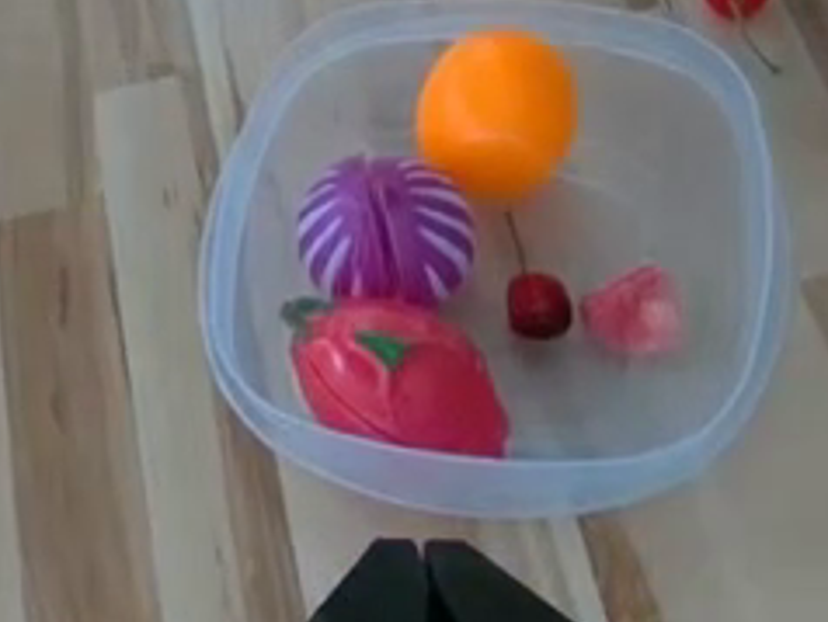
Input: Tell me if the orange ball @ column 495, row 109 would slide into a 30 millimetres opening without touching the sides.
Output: no
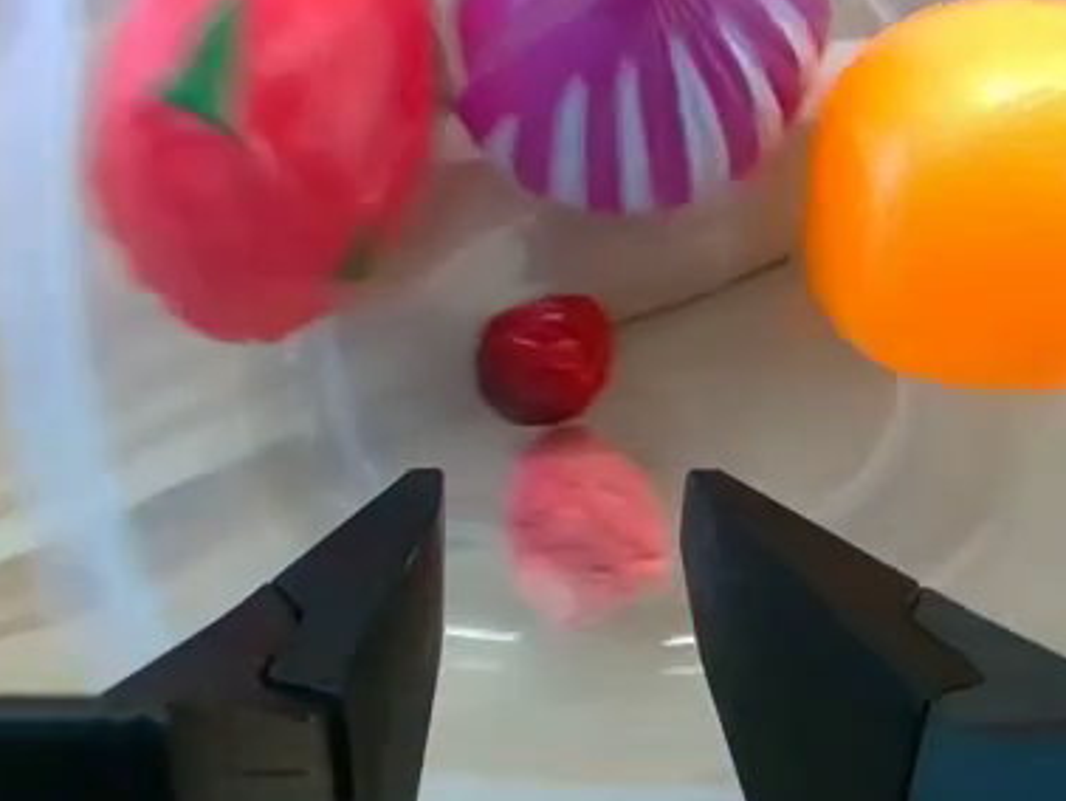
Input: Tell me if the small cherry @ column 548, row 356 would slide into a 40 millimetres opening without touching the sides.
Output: yes
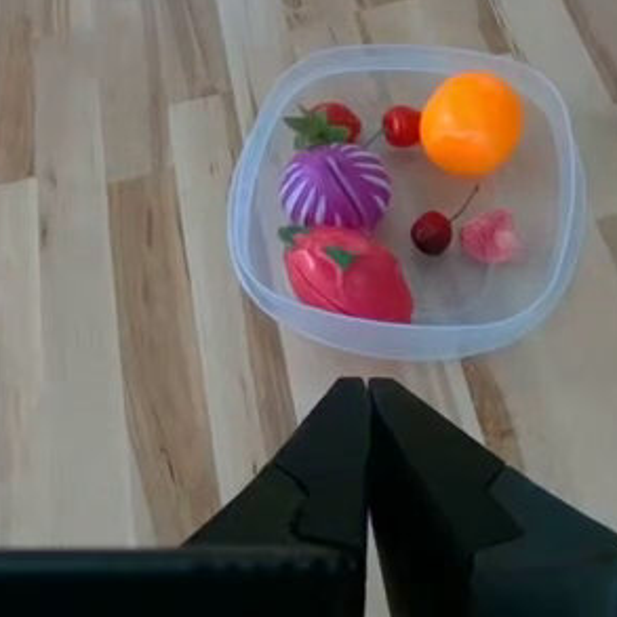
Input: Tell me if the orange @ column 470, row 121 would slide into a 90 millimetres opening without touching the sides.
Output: yes
